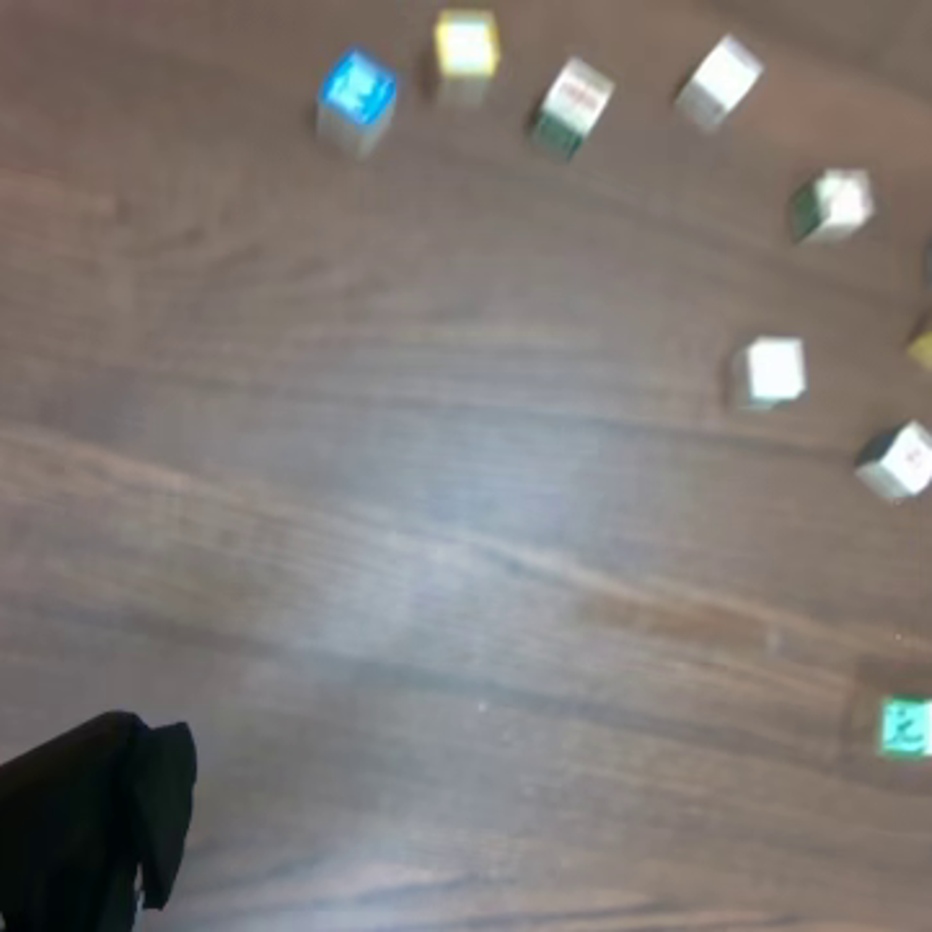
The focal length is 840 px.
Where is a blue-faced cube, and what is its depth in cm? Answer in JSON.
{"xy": [358, 91], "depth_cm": 42.9}
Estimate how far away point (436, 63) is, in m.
0.453
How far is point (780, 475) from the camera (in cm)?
49.9
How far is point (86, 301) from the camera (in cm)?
40.3
